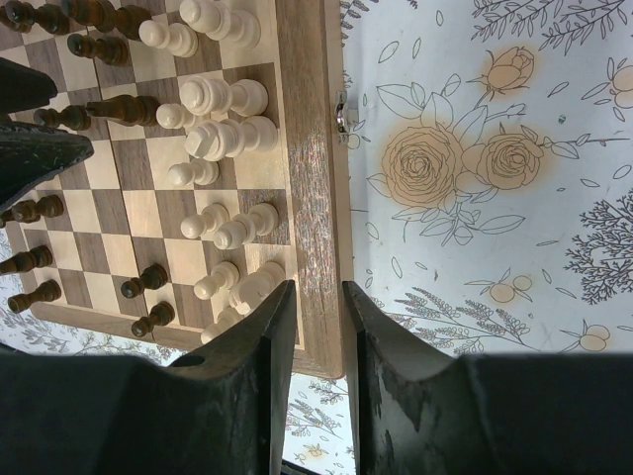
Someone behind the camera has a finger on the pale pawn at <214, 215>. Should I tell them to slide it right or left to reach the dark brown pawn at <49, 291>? Left.
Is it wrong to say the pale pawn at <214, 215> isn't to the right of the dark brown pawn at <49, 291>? Yes.
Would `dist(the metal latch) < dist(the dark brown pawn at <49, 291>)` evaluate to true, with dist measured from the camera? Yes.
